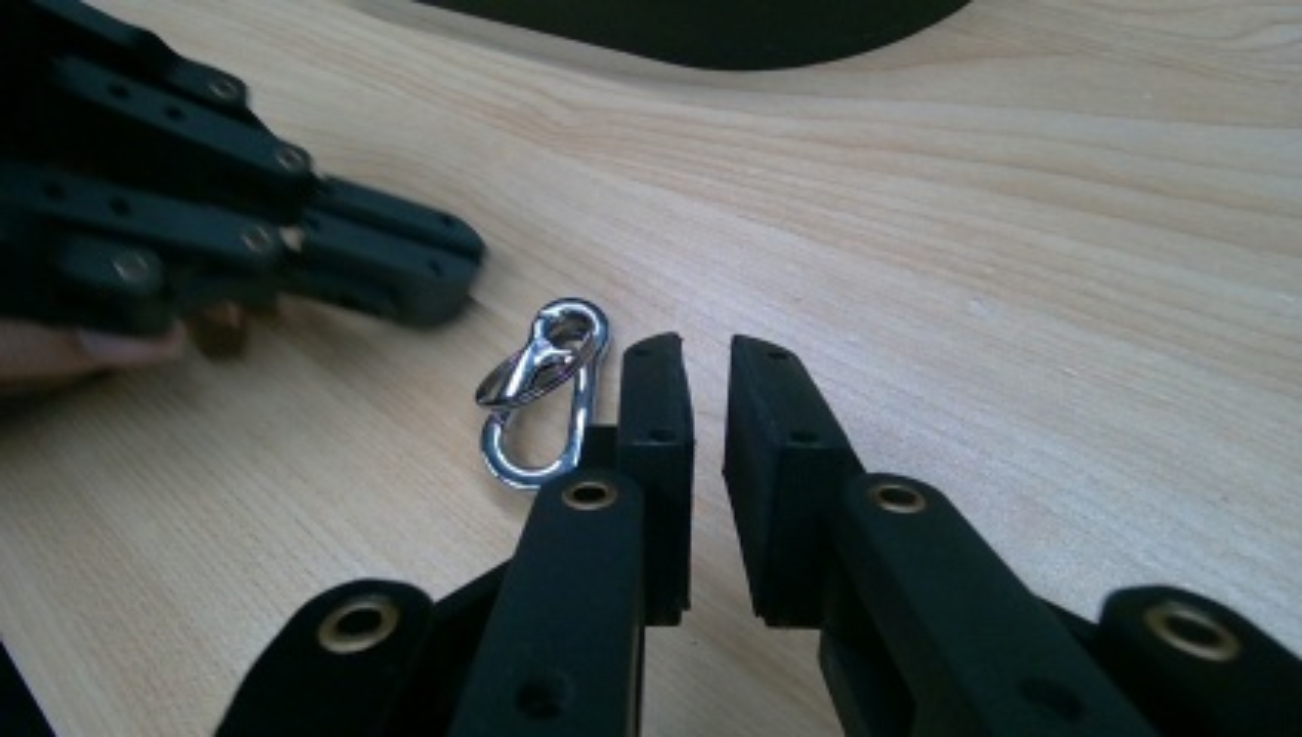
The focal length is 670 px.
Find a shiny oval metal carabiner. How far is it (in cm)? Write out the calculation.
Pixel: (563, 351)
Endpoints: (510, 483), (567, 298)
Size in the image = sqrt((567 - 510)**2 + (483 - 298)**2) = 194 px
Real size ~ 4.6 cm
Distance from the camera = focal length * real size / size in the image = 670 * 4.6 / 194 = 15.9 cm
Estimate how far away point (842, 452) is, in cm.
7.6
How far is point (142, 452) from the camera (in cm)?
17.4
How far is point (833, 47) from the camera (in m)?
0.192
